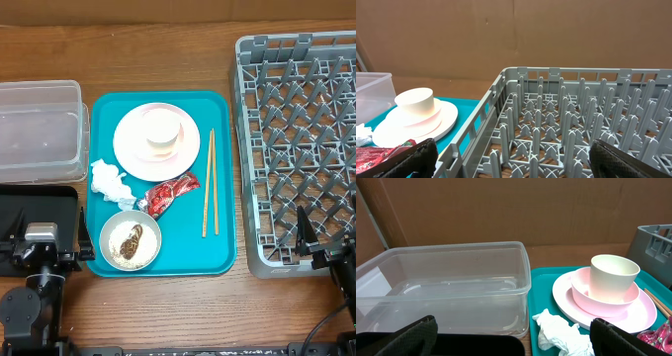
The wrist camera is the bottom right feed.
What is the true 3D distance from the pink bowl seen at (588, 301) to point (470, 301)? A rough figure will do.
approximately 204 millimeters
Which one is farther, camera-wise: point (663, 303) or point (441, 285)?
point (441, 285)
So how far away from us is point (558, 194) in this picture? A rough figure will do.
approximately 536 millimeters
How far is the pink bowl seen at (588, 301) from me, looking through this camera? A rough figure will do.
approximately 286 millimeters
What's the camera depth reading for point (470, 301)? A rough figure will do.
approximately 246 millimeters
